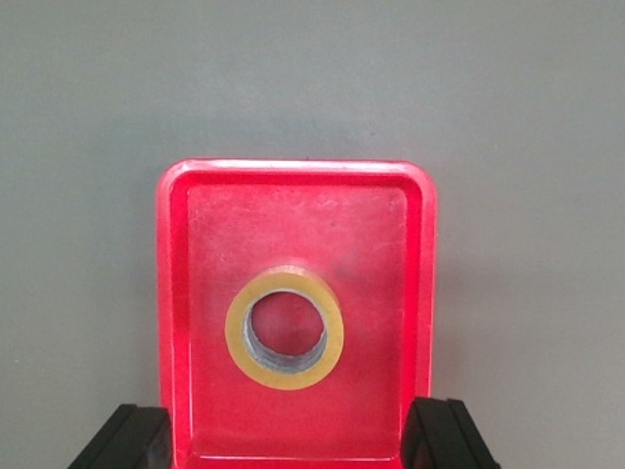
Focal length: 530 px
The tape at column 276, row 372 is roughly 4.4 in across.
